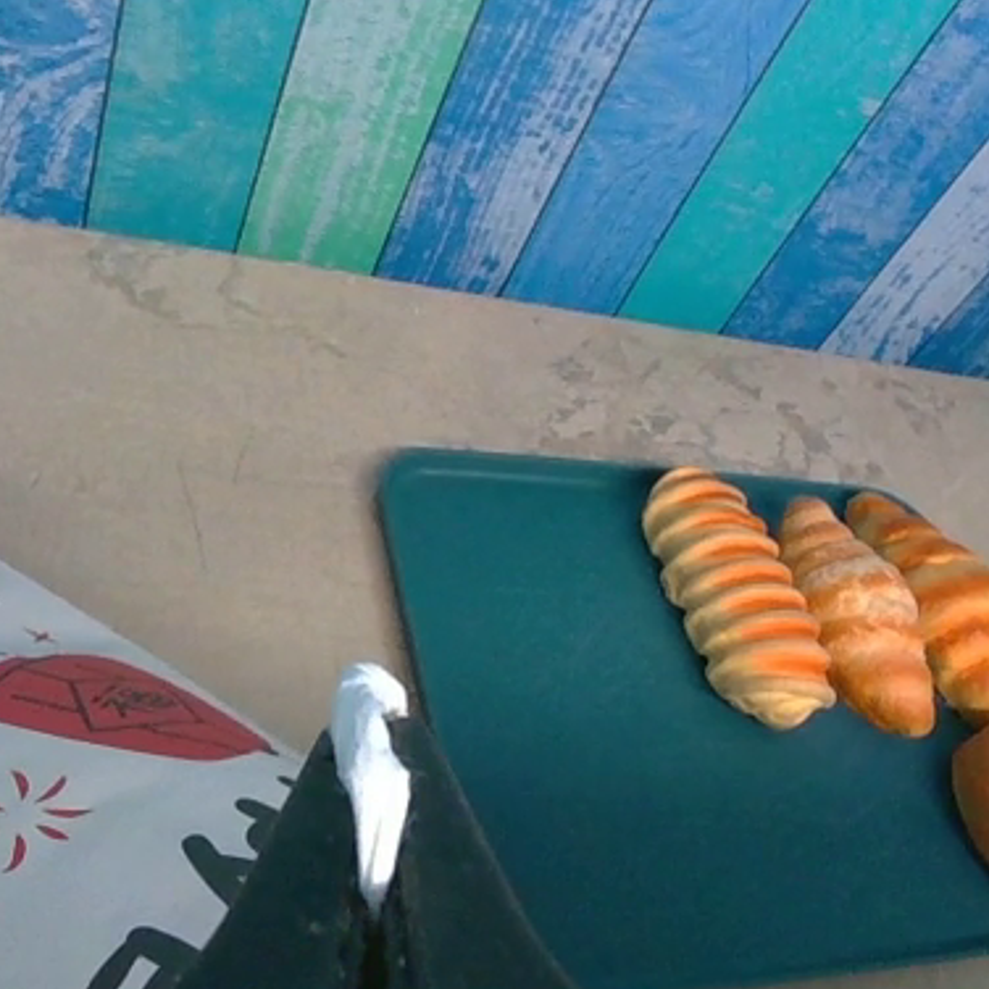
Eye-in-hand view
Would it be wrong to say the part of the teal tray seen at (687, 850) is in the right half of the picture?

no

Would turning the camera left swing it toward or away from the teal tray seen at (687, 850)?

away from

